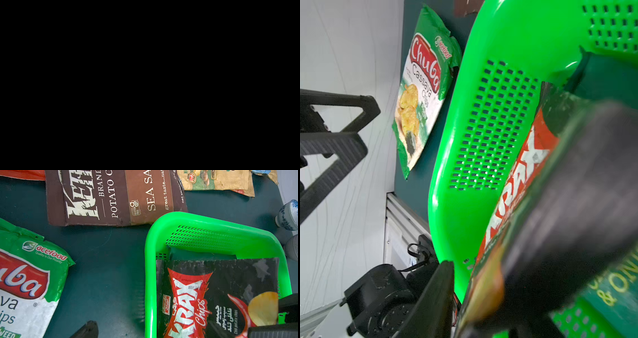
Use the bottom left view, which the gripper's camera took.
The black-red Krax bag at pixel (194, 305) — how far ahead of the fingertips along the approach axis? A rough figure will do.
8 cm
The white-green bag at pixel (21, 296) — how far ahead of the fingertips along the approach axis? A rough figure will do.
7 cm
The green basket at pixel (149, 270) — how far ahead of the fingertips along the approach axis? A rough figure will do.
8 cm
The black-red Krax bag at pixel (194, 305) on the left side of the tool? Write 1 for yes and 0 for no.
0
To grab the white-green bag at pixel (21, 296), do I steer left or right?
left
